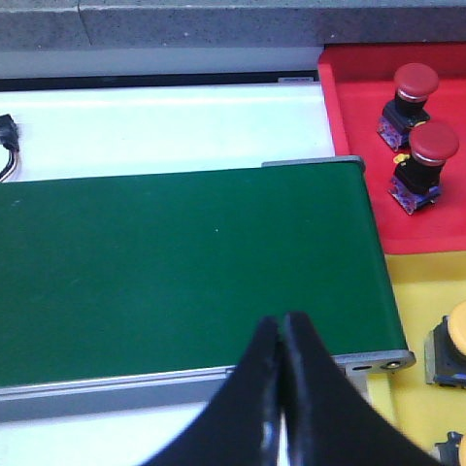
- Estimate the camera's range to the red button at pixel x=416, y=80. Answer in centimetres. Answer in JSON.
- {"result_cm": 40.9}
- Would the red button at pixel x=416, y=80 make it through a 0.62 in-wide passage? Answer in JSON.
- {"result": false}
